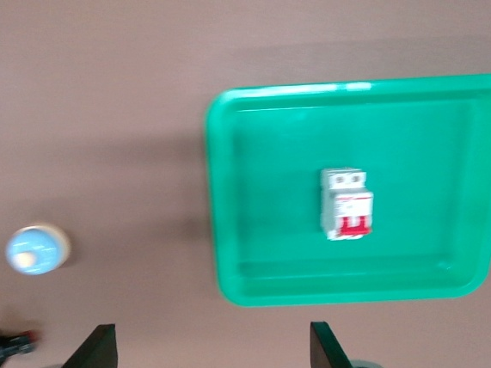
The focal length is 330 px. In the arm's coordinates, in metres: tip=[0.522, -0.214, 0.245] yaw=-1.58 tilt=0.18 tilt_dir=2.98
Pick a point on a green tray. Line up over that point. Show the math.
Green tray: pixel (426, 138)
Where the gripper would land: (229, 199)
Gap right in the picture ≈ 0.231 m
Gap up in the picture ≈ 0.069 m
Picture right, in the arm's axes = (cos(yaw), sin(yaw)) = (cos(-1.58), sin(-1.58)) = (-0.009, -1.000)
Picture up, in the arm's axes = (-sin(yaw), cos(yaw)) = (1.000, -0.009)
Move = gap right · picture right + gap up · picture up = 0.231 · (-0.009, -1.000) + 0.069 · (1.000, -0.009) = (0.067, -0.232) m
New position = tip + move = (0.522, -0.214) + (0.067, -0.232) = (0.589, -0.446) m
Length of the move = √(0.067² + (-0.232)²) = 0.241 m
Lined up already (within 0.02 m)? 0.241 ≥ 0.02, so no
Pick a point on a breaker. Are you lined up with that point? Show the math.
Breaker: pixel (346, 201)
Where the gripper would land: (229, 199)
Gap right in the picture ≈ 0.123 m
Gap up in the picture ≈ 0.011 m
Picture right, in the arm's axes = (cos(yaw), sin(yaw)) = (cos(-1.58), sin(-1.58)) = (-0.009, -1.000)
Picture up, in the arm's axes = (-sin(yaw), cos(yaw)) = (1.000, -0.009)
Move = gap right · picture right + gap up · picture up = 0.123 · (-0.009, -1.000) + 0.011 · (1.000, -0.009) = (0.010, -0.123) m
New position = tip + move = (0.522, -0.214) + (0.010, -0.123) = (0.532, -0.337) m
Length of the move = √(0.010² + (-0.123)²) = 0.123 m
Lined up (within 0.02 m)? 0.123 ≥ 0.02, so no
